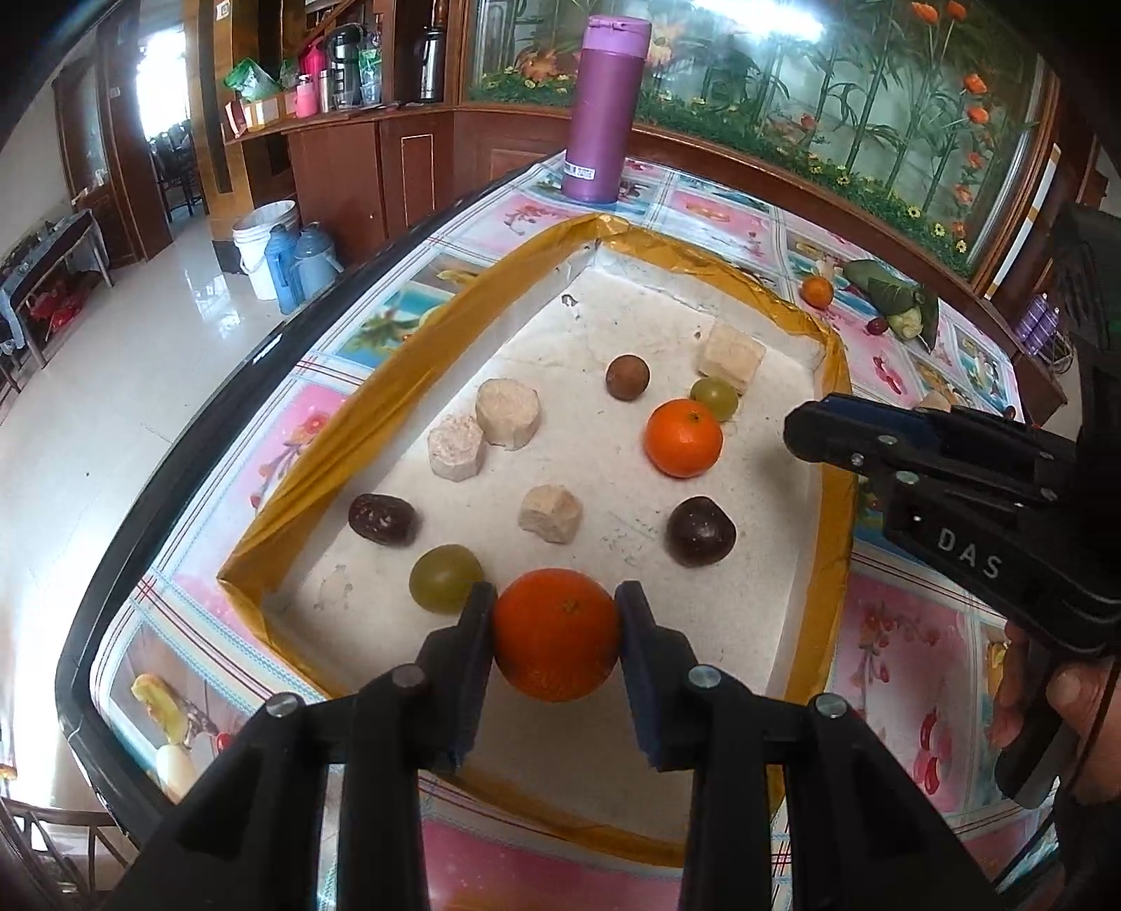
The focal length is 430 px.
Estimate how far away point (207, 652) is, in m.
0.117
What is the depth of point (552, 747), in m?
0.124
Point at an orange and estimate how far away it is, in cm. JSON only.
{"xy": [554, 624], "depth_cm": 9.3}
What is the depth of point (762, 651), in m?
0.148
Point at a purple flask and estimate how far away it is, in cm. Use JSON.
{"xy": [593, 162], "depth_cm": 34.2}
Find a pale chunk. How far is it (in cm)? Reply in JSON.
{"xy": [551, 510], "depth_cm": 15.3}
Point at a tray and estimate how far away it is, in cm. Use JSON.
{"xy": [597, 289], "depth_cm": 26.0}
